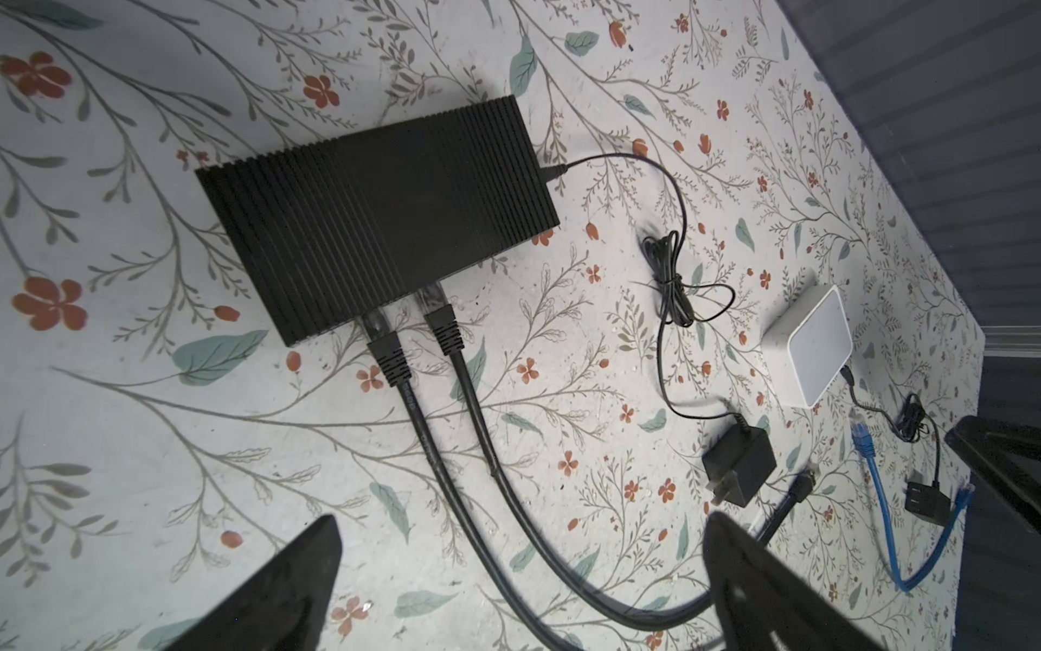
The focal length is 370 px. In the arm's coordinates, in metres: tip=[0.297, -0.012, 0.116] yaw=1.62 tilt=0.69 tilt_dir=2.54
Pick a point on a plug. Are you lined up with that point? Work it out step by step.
Plug: pixel (739, 462)
Where the gripper would land if lowered straight down: (425, 446)
Gap right in the image ≈ 0.227 m
Gap up in the image ≈ -0.031 m
Image right, in the arm's axes = (cos(yaw), sin(yaw)) = (cos(1.62), sin(1.62)) = (-0.049, 0.999)
Image up, in the arm's axes = (-sin(yaw), cos(yaw)) = (-0.999, -0.049)
Move = gap right × image right + gap up × image up = 0.227 × (-0.049, 0.999) + (-0.031) × (-0.999, -0.049) = (0.020, 0.228) m
Target = tip + move = (0.297, -0.012) + (0.020, 0.228) = (0.317, 0.216) m
Distance to move = √(0.020² + 0.228²) = 0.229 m
Lined up (within 0.02 m)? 0.229 ≥ 0.02, so no
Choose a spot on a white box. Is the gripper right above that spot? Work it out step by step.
White box: pixel (808, 342)
Where the gripper would land if lowered straight down: (425, 446)
Gap right in the image ≈ 0.332 m
Gap up in the image ≈ 0.053 m
Image right, in the arm's axes = (cos(yaw), sin(yaw)) = (cos(1.62), sin(1.62)) = (-0.049, 0.999)
Image up, in the arm's axes = (-sin(yaw), cos(yaw)) = (-0.999, -0.049)
Move = gap right × image right + gap up × image up = 0.332 × (-0.049, 0.999) + 0.053 × (-0.999, -0.049) = (-0.069, 0.329) m
Target = tip + move = (0.297, -0.012) + (-0.069, 0.329) = (0.228, 0.317) m
Distance to move = √((-0.069)² + 0.329²) = 0.336 m
Lined up (within 0.02 m)? 0.336 ≥ 0.02, so no
